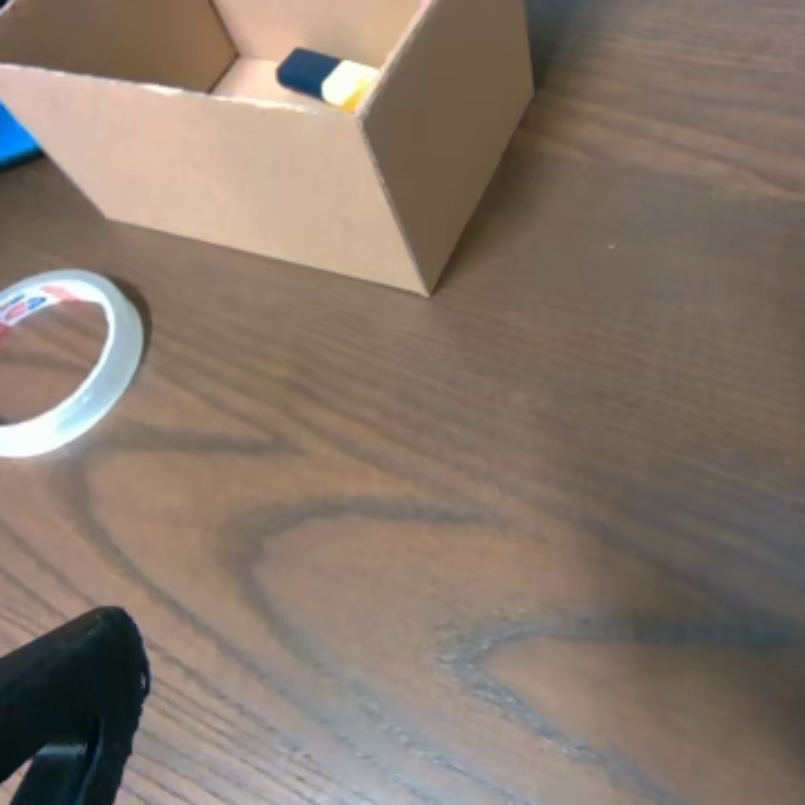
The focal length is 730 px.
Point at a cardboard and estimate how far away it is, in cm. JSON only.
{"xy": [213, 157], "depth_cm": 28.3}
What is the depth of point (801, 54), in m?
0.354
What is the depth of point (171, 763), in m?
0.246
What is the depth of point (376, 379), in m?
0.305
